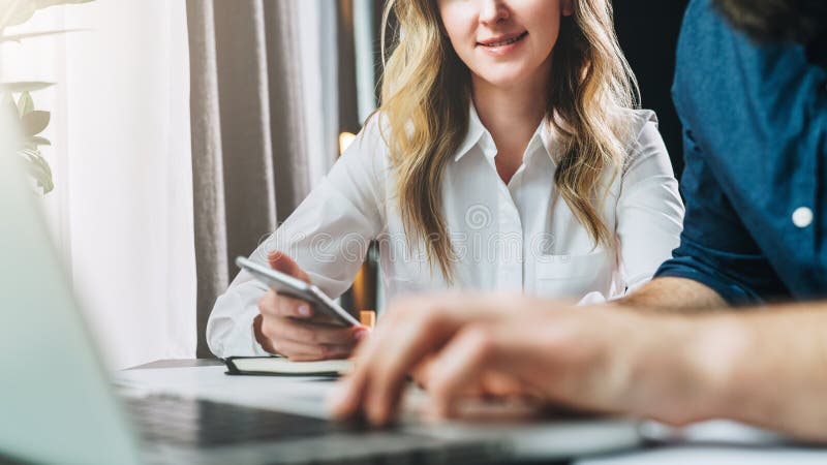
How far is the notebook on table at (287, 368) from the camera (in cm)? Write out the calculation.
Edge pixels: (224, 365), (350, 367)
Actual size: about 11.8 cm
Size in the image = sqrt((350 - 224)^2 + (367 - 365)^2) = 126 px
Focal length: about 800 px
Distance from the camera = focal length * actual size / size in the image = 800 * 11.8 / 126 = 74.9 cm
